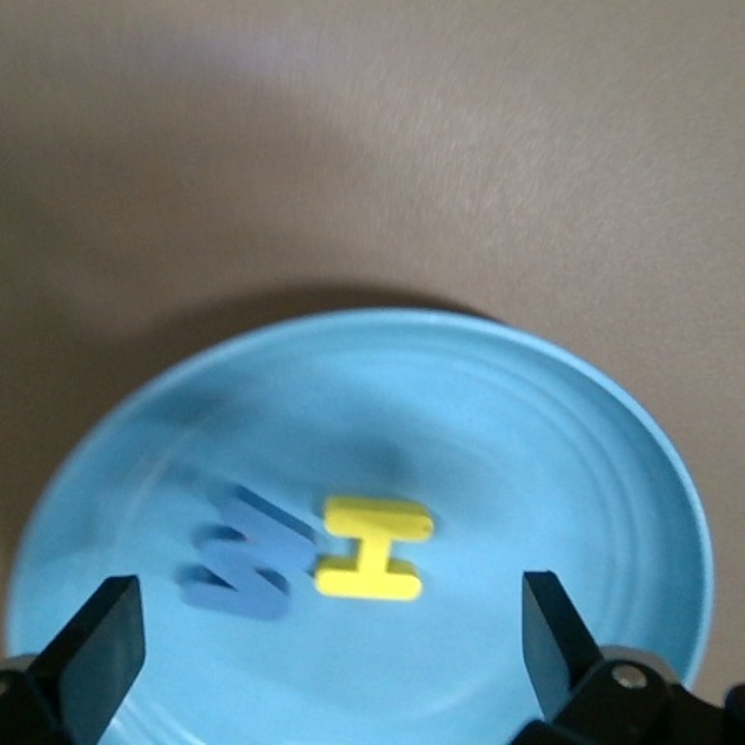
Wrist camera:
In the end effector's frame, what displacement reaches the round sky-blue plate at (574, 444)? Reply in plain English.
2.7 inches to the right, 1.1 inches up and 1.0 inches forward from the fingertips.
